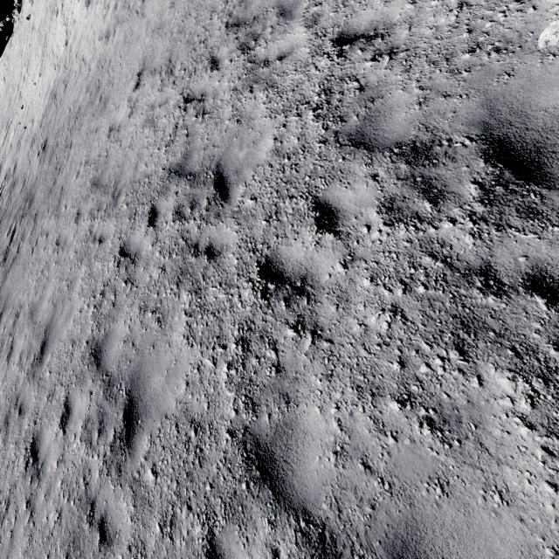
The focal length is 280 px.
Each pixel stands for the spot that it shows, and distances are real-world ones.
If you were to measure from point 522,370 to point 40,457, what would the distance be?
737cm

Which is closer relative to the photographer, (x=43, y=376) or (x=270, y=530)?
(x=270, y=530)

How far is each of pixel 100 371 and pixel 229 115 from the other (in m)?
5.57

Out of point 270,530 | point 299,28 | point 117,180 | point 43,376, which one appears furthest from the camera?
point 117,180

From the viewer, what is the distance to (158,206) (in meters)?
6.05

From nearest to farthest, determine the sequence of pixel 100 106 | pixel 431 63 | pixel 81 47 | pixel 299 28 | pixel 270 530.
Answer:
1. pixel 270 530
2. pixel 431 63
3. pixel 299 28
4. pixel 100 106
5. pixel 81 47

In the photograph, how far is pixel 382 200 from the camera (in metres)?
3.30

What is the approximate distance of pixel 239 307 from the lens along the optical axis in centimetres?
390

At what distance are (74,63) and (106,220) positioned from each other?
14.8 m

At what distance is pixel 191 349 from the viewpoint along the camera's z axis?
4098mm

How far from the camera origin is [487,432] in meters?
2.15

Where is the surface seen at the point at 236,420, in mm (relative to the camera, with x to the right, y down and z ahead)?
(-513, 1673, 3314)

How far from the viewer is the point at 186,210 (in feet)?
17.8

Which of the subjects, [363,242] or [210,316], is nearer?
[363,242]

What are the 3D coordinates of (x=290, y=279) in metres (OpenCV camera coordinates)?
(0.14, 0.01, 3.60)

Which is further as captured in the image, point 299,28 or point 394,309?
point 299,28

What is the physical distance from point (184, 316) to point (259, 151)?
308cm

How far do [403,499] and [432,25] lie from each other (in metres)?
5.52

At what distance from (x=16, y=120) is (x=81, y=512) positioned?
28.3 m

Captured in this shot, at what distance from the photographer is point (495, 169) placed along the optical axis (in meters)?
2.77

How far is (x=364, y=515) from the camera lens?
93.2 inches

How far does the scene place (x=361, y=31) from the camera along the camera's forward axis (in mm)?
4465

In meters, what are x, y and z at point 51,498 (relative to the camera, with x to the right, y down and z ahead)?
(-3.70, 3.56, 4.54)
